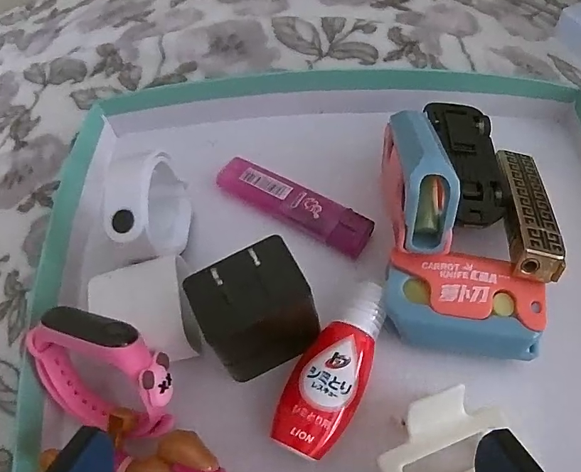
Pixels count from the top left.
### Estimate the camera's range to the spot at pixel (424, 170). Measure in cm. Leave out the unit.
14.9

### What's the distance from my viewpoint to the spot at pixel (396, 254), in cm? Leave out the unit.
17.4

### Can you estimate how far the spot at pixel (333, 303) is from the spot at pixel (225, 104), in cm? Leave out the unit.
13.0

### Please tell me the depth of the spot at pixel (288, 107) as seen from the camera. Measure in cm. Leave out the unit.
24.3

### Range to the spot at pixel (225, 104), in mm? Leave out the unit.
241

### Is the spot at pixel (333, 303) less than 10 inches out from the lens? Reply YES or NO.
YES

